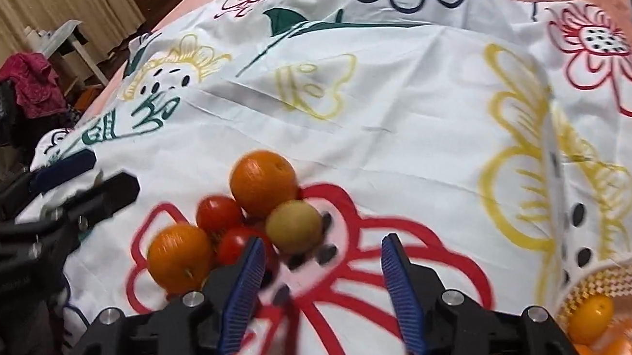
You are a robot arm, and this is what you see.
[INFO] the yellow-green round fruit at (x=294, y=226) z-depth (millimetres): 147
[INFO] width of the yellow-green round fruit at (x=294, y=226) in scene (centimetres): 2.9
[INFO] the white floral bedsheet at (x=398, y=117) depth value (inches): 6.7
